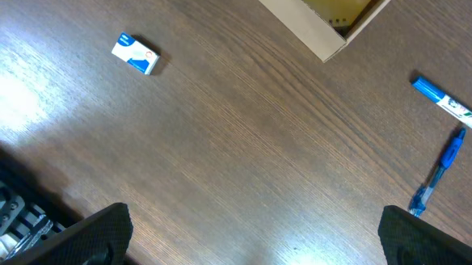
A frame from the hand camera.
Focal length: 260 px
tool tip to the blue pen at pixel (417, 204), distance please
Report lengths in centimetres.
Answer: Roughly 32.7 centimetres.
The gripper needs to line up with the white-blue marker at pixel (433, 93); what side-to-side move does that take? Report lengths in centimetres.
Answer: Probably 21.6 centimetres right.
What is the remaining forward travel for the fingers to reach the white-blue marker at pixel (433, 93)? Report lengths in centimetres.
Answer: 23.4 centimetres.
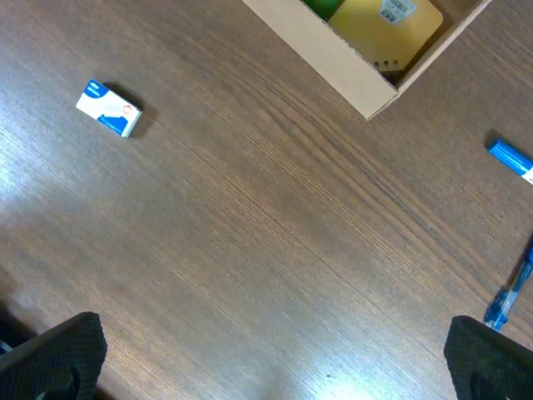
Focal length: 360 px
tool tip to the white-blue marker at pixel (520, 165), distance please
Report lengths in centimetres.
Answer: Roughly 32.1 centimetres.
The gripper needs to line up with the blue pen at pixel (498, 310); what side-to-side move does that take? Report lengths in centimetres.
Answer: Probably 20.8 centimetres right.
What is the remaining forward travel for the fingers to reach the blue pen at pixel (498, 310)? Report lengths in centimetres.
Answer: 19.3 centimetres.
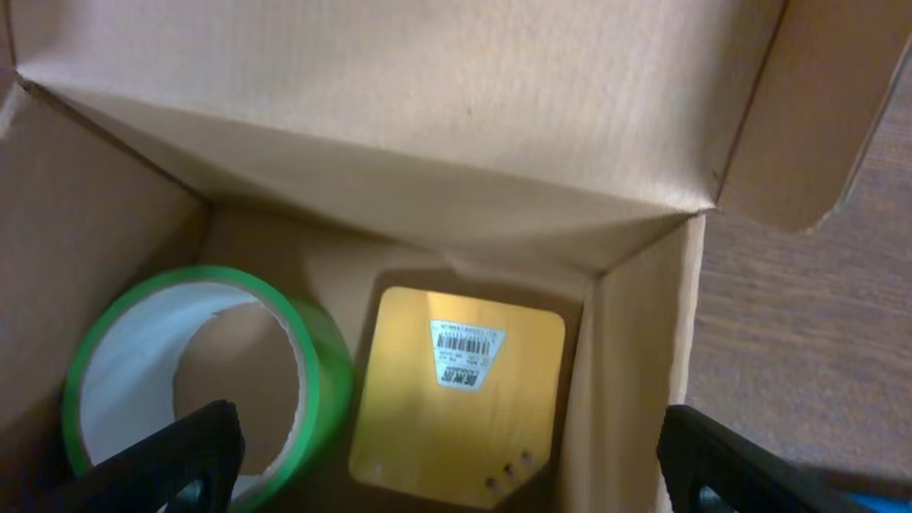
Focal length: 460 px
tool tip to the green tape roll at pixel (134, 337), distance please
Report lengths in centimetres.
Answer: Roughly 14.3 centimetres.
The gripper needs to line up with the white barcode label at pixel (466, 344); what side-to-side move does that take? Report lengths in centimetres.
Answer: Probably 0.6 centimetres right.
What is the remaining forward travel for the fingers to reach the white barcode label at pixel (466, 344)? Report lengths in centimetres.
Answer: 8.6 centimetres.
